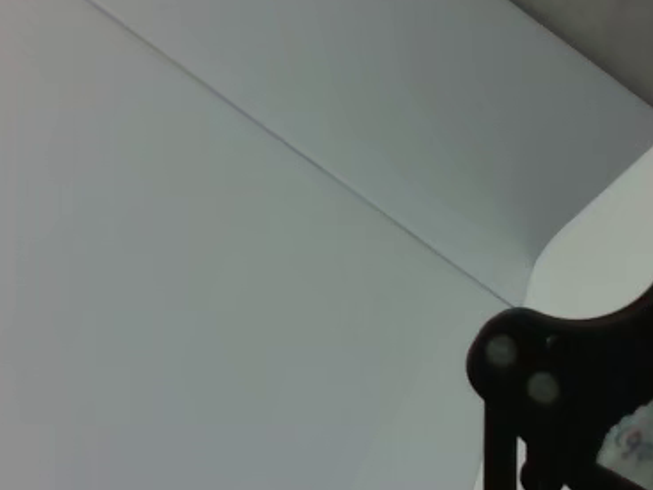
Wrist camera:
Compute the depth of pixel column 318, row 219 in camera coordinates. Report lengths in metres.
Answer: About 0.656 metres
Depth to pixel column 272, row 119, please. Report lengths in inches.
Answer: About 27.0 inches
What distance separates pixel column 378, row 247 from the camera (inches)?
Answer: About 26.3 inches
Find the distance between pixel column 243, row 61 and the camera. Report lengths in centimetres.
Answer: About 70.5 centimetres
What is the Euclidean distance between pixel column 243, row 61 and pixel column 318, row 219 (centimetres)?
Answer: About 12.5 centimetres
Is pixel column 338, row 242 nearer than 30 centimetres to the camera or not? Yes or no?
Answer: No
